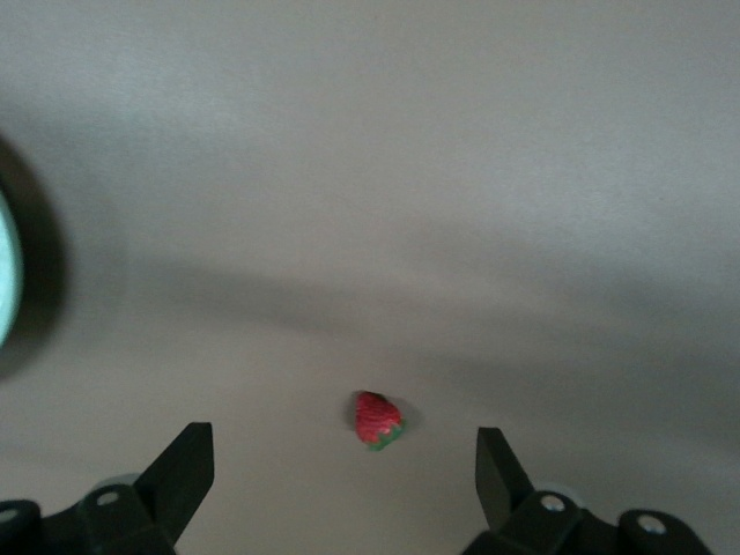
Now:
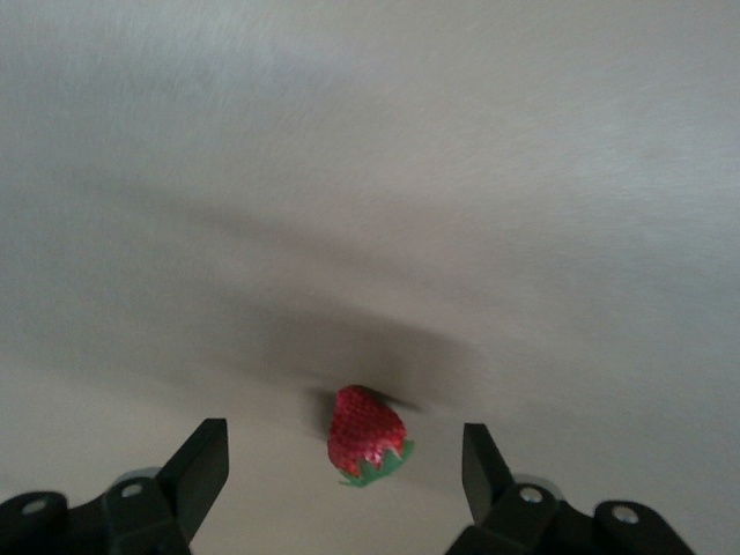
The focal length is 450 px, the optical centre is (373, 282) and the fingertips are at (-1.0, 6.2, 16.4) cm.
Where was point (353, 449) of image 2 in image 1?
[371, 427]
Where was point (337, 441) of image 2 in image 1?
[360, 426]
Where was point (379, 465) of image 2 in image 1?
[389, 434]
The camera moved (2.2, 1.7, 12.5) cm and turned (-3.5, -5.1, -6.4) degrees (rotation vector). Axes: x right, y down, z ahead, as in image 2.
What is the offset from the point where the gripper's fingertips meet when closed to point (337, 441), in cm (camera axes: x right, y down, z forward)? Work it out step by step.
Match in image 1: (360, 426)
Lens distortion: small
Without the rotation = (360, 426) rotated by (3.5, 5.1, 6.4) degrees = (386, 396)
Parallax in x = 386 - 337 = 49 px
Pixels from centre = 386 - 373 = 13 px
Depth = (focal length × move right - pixels from centre × move ahead) / parallax = (450 × 2.2 - 13 × 12.5) / 49 = (990 - 162.5) / 49 = 827.5 / 49 = 16.9 cm
Right of the camera = (x - centre x) × depth / focal length = (337 - 373) × 16.9 / 450 = -1.4 cm
Down from the camera = (y - centre y) × depth / focal length = (441 - 282) × 16.9 / 450 = 6.0 cm
From the fingertips = (right, down, depth) - fingertips = (-1.4, 6.0, 16.9) - (-1.0, 6.2, 16.4) = (-0.4, -0.2, 0.5) cm
Between the fingers? yes
